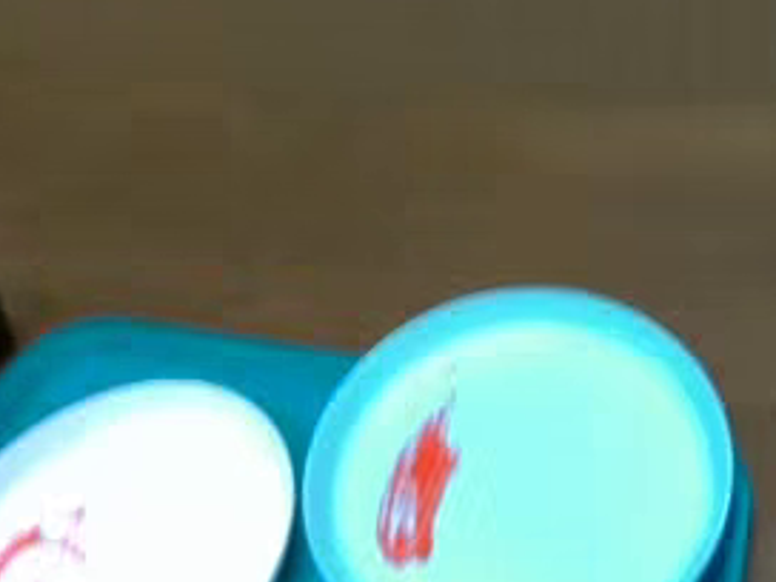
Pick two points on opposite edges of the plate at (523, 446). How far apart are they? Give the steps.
Actual size ≈ 18.1 cm
Opposite edges: (318, 429), (719, 530)
Size in pixels = √((719 − 318)² + (530 − 429)²) = 414 px
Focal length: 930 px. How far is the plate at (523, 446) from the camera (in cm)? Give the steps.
Distance from the camera = focal length × actual size / size in pixels = 930 × 18.1 / 414 = 40.7 cm
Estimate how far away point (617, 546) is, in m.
0.38
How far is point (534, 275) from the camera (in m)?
0.54
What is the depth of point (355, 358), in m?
0.50
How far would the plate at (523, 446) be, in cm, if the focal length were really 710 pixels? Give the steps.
Distance from the camera = focal length × actual size / size in pixels = 710 × 18.1 / 414 = 31.0 cm
